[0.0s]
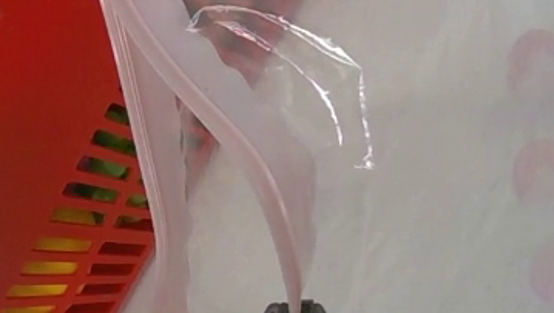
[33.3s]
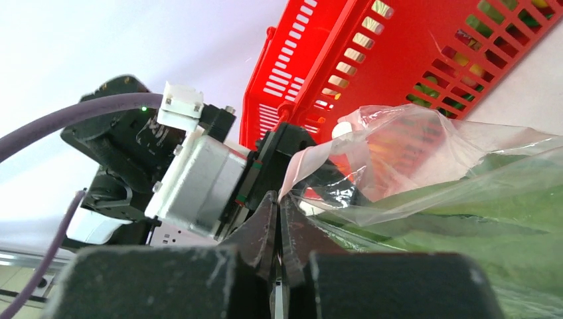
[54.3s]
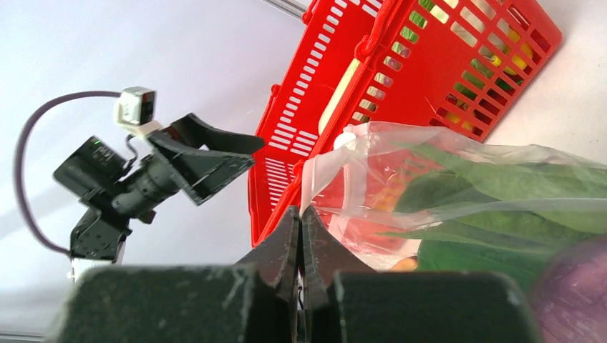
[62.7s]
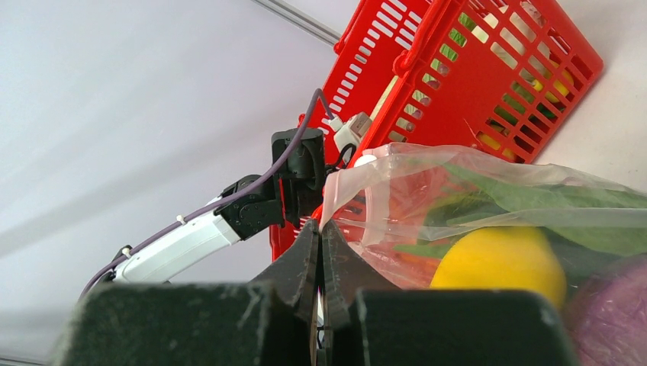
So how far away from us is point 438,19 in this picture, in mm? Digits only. 294
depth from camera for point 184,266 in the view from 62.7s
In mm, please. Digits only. 446
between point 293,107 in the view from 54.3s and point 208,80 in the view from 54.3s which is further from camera point 208,80 in the view from 54.3s
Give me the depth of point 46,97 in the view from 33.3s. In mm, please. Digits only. 727
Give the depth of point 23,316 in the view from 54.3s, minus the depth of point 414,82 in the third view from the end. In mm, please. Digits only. 489
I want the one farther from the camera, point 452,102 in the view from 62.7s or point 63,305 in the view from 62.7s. point 63,305 in the view from 62.7s
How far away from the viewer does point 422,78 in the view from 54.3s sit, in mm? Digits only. 336
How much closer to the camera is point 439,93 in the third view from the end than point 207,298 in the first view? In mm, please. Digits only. 55
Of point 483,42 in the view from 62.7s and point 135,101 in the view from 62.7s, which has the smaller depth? point 483,42 in the view from 62.7s
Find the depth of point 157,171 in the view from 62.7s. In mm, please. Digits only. 835
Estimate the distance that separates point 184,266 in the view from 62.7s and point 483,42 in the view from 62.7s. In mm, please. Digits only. 446
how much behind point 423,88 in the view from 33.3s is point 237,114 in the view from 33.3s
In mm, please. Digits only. 491
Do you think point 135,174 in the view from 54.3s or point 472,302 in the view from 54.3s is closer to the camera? point 472,302 in the view from 54.3s
